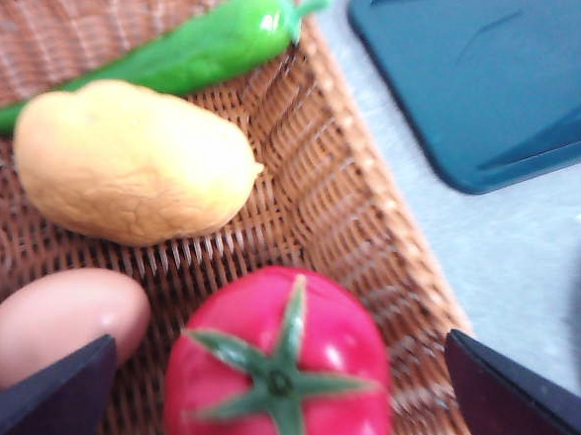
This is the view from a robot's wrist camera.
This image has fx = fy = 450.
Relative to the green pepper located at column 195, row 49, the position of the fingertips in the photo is lower.
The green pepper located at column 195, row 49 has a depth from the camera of 20.8 centimeters.
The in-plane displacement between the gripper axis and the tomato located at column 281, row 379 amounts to 0.1 centimeters to the left and 1.5 centimeters down.
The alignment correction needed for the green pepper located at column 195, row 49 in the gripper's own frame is 4.1 centimeters to the left and 7.9 centimeters up.
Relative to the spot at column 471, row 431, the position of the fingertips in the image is higher.
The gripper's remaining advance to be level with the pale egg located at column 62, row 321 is 3.5 centimeters.
